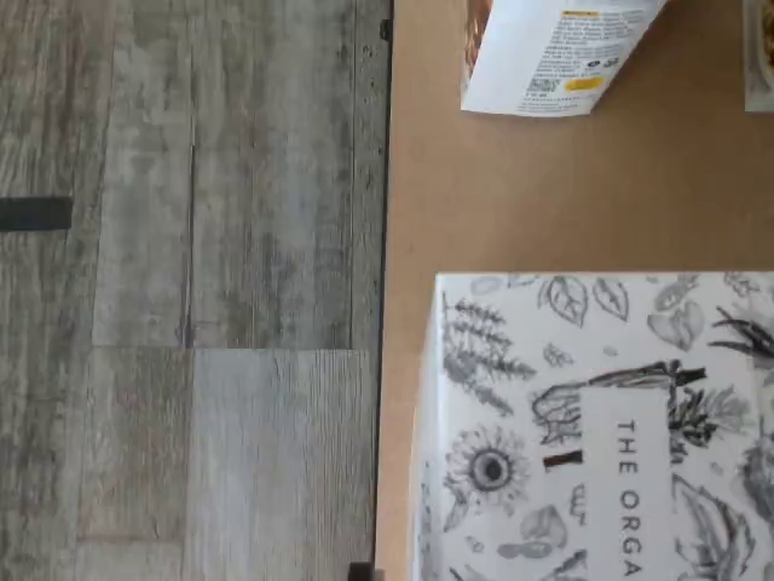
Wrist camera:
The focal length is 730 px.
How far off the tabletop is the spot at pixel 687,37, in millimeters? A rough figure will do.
Its height is 0mm.
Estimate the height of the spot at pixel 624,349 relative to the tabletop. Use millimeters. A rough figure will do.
It's 181mm up.
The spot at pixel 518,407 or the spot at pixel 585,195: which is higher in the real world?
The spot at pixel 518,407 is higher.
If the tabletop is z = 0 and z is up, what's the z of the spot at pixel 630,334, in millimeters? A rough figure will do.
Its height is 181mm.
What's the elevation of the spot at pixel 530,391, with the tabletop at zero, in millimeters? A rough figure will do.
Its height is 182mm.
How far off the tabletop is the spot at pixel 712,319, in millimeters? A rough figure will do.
It's 181mm up.
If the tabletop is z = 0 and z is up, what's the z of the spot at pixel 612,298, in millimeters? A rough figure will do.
It's 181mm up.
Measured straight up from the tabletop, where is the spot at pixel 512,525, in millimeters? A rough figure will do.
Its height is 182mm.
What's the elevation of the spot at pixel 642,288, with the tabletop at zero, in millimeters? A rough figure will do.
Its height is 181mm.
